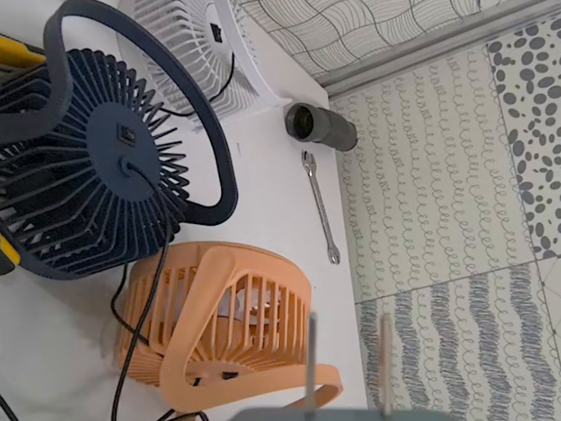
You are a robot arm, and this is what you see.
> Can you tell how far the surface at (168, 70) is from the camera? [meters] Digits only.
0.410
> Would the surface at (482, 237) be more than 0.4 meters from the camera in this shot? Answer yes or no.
Yes.
> Would the surface at (222, 312) be farther from the viewpoint than the surface at (494, 1)? Answer yes or no.
No.
> Can you tell how far the surface at (116, 21) is from the camera? [meters] Digits only.
0.373
> Is the surface at (42, 364) further back in the scene than the surface at (538, 7)? Answer yes or no.
No.
> how far is it the surface at (222, 312) to the surface at (482, 237)
[meters] Digits only.
0.499
